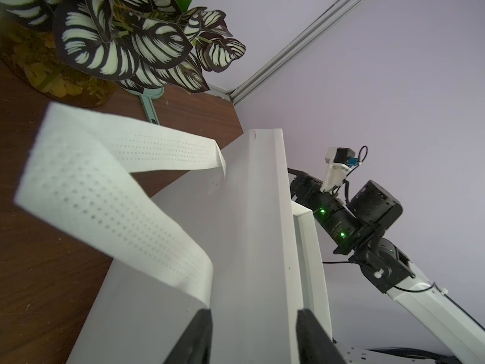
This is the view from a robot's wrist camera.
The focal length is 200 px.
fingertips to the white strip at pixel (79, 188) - left by 4.9 cm, up by 6.5 cm, back by 1.1 cm
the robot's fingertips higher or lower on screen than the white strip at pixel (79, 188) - lower
